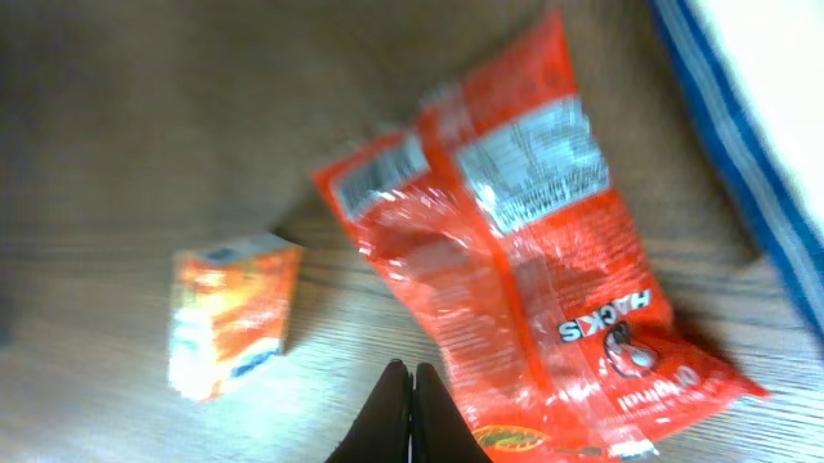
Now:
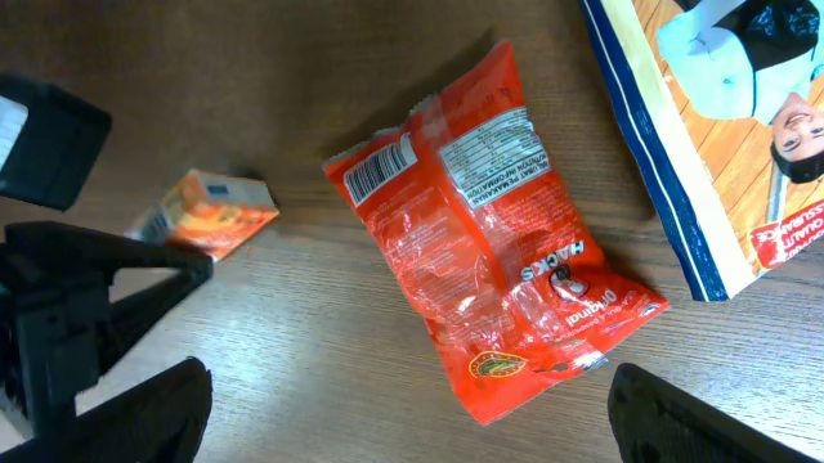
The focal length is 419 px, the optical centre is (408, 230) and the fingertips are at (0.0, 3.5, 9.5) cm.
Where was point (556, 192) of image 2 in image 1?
[617, 218]
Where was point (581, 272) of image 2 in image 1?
[644, 334]
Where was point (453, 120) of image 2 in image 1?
[478, 112]
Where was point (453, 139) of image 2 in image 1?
[477, 138]
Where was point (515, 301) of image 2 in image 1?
[547, 365]
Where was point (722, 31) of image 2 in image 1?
out of view
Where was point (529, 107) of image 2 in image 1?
[583, 101]
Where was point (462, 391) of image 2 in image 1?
out of view
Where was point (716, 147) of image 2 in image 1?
out of view
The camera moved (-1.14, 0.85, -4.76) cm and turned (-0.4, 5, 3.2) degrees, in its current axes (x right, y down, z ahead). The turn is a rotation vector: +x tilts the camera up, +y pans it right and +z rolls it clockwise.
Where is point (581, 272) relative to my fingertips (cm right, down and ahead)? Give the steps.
Match in image 1: (644, 334)
Lens distortion: small
Corrected for the turn = (644, 334) rotated by (0.4, -5, -3.2) degrees = (603, 315)
Shift in y = 315 - 272 = 43 px
Pixels from centre = 315 - 230 = 85 px
Depth = (focal length × move down - pixels from centre × move ahead) / shift = (419 × 0.85 - 85 × (-4.76)) / 43 = (356.15 - (-404.6)) / 43 = 760.75 / 43 = 17.7 cm
Right of the camera = (x - centre x) × depth / focal length = (581 - 408) × 17.7 / 419 = 7.3 cm
Down from the camera = (y - centre y) × depth / focal length = (272 - 230) × 17.7 / 419 = 1.8 cm
From the fingertips = (right, down, depth) - fingertips = (7.3, 1.8, 17.7) - (0.0, 3.5, 9.5) = (7.3, -1.7, 8.2) cm
Would the fingertips close on that exact spot? no
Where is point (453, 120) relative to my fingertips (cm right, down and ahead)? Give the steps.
Match in image 1: (478, 112)
Lens distortion: small
Corrected for the turn = (478, 112) rotated by (0.4, -5, -3.2) degrees = (434, 107)
Shift in x = 434 - 453 = -19 px
Pixels from centre = 434 - 408 = 26 px
Depth = (focal length × move right - pixels from centre × move ahead) / shift = (419 × (-1.14) - 26 × (-4.76)) / (-19) = (-477.66 - (-123.76)) / (-19) = -353.9 / (-19) = 18.6 cm
Right of the camera = (x - centre x) × depth / focal length = (453 - 408) × 18.6 / 419 = 2.0 cm
Down from the camera = (y - centre y) × depth / focal length = (120 - 230) × 18.6 / 419 = -4.9 cm
From the fingertips = (right, down, depth) - fingertips = (2.0, -4.9, 18.6) - (0.0, 3.5, 9.5) = (2.0, -8.4, 9.1) cm
Would the fingertips close on that exact spot? no
